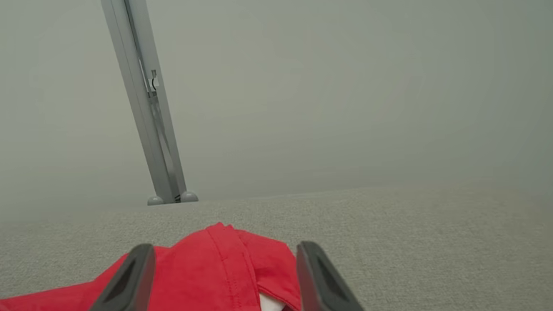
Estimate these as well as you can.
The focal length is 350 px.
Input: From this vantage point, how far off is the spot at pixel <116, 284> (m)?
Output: 0.080 meters
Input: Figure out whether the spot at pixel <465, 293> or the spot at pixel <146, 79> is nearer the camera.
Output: The spot at pixel <465, 293>
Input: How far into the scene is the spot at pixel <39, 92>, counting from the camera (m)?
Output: 0.671 meters
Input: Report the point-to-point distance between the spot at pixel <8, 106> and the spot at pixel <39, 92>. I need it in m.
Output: 0.081 meters
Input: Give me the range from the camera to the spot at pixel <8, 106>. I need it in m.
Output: 0.676 meters
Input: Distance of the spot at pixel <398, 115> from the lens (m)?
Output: 0.721 meters
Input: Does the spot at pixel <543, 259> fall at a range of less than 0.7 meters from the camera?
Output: Yes
